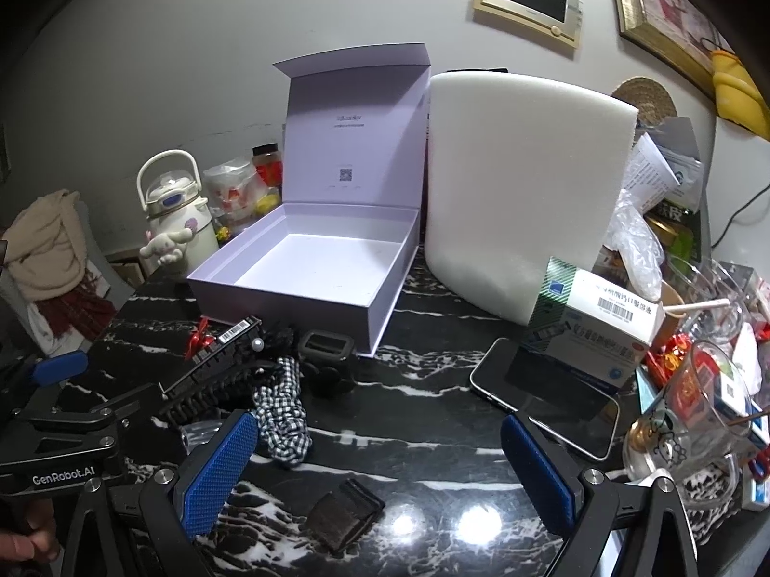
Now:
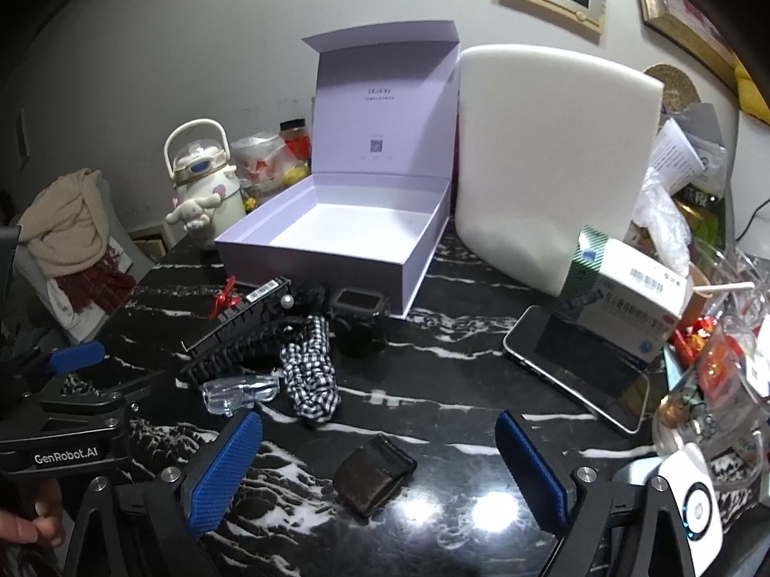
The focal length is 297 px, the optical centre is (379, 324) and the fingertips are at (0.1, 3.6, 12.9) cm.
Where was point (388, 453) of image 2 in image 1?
[356, 497]
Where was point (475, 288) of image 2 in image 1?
[444, 321]
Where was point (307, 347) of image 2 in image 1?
[278, 390]
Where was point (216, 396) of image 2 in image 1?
[195, 440]
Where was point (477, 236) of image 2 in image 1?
[445, 267]
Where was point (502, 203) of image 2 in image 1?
[469, 235]
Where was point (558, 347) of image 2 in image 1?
[526, 379]
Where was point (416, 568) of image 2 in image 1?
out of view
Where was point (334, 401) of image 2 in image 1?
[305, 445]
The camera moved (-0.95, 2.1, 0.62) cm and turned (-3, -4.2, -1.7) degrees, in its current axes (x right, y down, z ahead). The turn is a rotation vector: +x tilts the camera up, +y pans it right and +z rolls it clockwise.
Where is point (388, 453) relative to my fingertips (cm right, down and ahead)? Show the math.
Match in image 1: (356, 497)
Lens distortion: too large to triangulate
Estimated depth ≈ 14.5 cm
Right of the camera ≈ 0.5 cm
Down from the camera ≈ 6.7 cm
From the fingertips = (right, down, depth) − fingertips = (0.5, 6.7, 14.5) − (0.1, 3.6, 12.9) = (0.4, 3.1, 1.6) cm
Between the fingers? no
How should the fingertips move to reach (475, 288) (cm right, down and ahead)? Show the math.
Match in image 1: (444, 321)
Lens distortion: too large to triangulate
Estimated depth ≈ 29.4 cm
Right of the camera ≈ 9.9 cm
Down from the camera ≈ -3.8 cm
From the fingertips = (right, down, depth) − fingertips = (9.9, -3.8, 29.4) − (0.1, 3.6, 12.9) = (9.8, -7.4, 16.5) cm
Between the fingers? no
